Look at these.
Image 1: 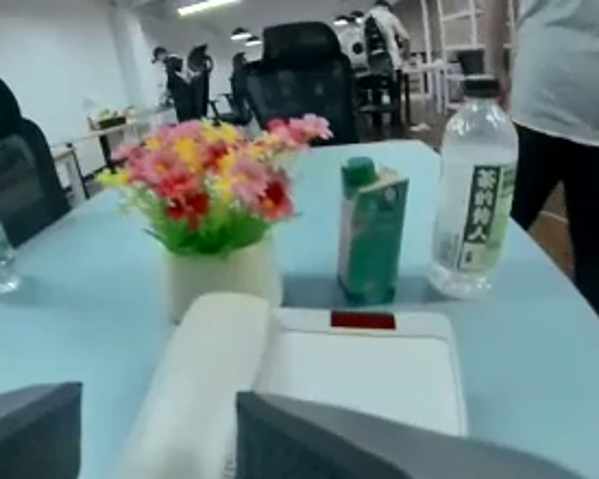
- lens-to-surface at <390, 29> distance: 11.4 ft
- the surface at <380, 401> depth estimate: 0.6 ft
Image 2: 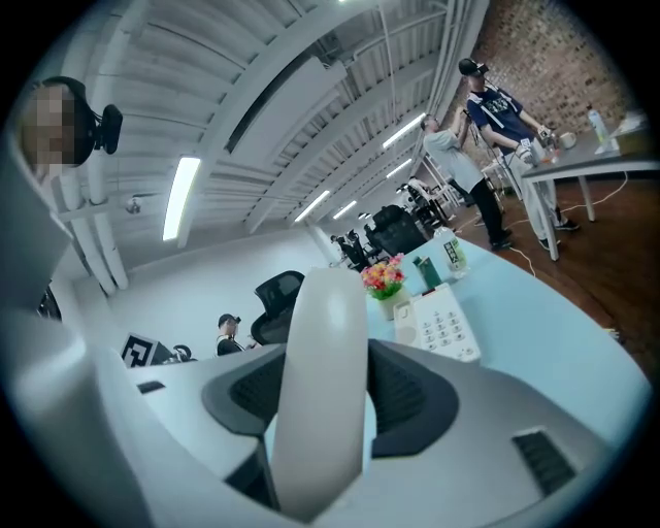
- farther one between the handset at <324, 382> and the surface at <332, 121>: The surface at <332, 121>
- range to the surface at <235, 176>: 7.1 ft
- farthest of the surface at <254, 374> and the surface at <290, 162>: The surface at <290, 162>
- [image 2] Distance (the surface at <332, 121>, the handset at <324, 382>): 10.7 ft
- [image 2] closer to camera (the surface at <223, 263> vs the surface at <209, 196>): The surface at <209, 196>
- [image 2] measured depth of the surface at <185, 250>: 7.3 ft
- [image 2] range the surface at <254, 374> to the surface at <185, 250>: 11.1 ft
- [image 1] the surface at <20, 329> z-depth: 0.9 ft
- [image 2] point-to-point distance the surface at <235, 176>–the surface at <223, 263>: 5.3 ft
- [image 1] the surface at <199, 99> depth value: 6.4 ft
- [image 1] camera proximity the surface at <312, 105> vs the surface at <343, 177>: The surface at <343, 177>
